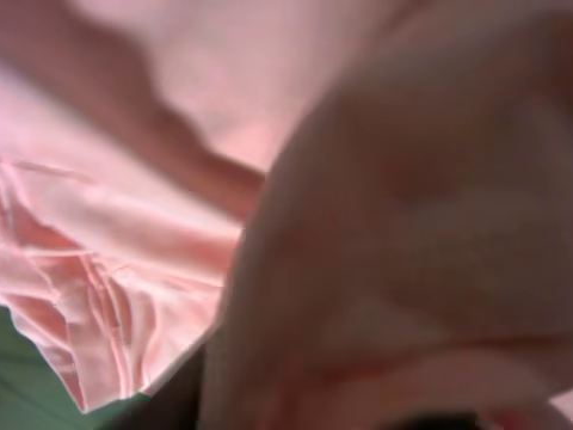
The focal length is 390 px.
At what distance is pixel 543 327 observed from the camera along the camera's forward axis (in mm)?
96

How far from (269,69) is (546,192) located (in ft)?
0.231

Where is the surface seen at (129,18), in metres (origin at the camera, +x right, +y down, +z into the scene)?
(-0.040, -0.051, 0.100)

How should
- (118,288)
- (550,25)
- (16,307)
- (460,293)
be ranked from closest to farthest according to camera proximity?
(550,25), (460,293), (118,288), (16,307)

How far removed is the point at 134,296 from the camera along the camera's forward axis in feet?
0.560

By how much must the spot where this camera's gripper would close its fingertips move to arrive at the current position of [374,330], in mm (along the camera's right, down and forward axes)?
(19, -5, 2)

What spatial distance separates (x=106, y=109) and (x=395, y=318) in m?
0.092

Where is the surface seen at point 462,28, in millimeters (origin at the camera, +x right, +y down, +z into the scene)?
(36, -38, 77)

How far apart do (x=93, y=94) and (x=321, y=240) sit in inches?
2.75

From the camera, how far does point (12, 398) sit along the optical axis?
280 mm

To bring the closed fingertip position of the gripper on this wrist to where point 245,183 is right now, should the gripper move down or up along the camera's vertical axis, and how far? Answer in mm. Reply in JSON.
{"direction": "up", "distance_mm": 43}

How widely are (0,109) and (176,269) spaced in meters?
0.067

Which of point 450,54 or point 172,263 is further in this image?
point 172,263

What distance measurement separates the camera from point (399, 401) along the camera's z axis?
2.41 inches

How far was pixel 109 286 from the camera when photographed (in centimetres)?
17.0

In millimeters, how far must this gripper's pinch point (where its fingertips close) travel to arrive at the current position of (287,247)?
27

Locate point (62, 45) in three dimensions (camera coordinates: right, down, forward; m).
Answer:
(-0.058, -0.044, 0.101)

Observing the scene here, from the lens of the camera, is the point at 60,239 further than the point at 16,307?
No

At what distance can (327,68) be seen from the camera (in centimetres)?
8.9

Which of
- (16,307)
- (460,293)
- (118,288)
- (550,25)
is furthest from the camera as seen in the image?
(16,307)

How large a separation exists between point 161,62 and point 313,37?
1.57 inches

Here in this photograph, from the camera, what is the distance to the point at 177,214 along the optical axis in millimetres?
117

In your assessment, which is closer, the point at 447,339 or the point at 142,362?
the point at 447,339

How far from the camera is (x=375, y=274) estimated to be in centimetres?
9.7

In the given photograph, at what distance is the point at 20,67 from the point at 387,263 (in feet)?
0.337

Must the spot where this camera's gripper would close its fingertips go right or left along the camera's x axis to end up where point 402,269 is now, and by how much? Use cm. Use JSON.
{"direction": "right", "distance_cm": 2.6}

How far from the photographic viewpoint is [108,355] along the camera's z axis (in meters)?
0.176
